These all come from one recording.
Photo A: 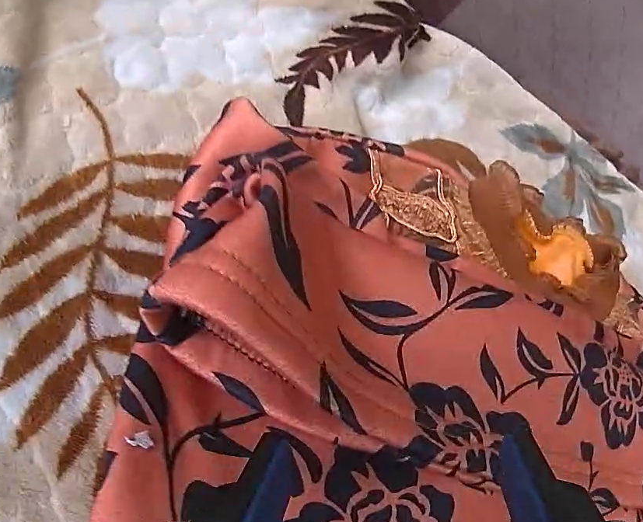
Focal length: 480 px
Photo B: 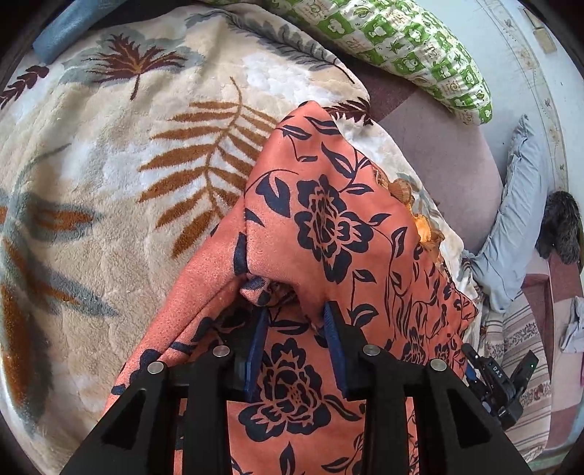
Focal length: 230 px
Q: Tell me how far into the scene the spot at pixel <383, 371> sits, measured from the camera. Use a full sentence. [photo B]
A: The spot at pixel <383, 371> appears at a camera distance of 6.6 cm.
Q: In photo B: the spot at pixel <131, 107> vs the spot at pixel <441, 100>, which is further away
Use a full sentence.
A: Comparing the spot at pixel <441, 100> and the spot at pixel <131, 107>, the more distant object is the spot at pixel <441, 100>.
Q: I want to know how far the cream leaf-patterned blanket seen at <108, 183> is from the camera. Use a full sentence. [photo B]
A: The camera is separated from the cream leaf-patterned blanket seen at <108, 183> by 9.4 cm.
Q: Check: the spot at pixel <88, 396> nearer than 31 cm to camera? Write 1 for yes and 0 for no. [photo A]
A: 1
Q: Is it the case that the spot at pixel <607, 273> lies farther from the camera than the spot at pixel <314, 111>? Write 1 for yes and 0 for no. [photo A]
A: 1
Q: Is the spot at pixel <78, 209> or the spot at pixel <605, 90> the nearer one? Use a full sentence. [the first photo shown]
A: The spot at pixel <78, 209> and the spot at pixel <605, 90> differ in depth, and the closer of them is the spot at pixel <78, 209>.
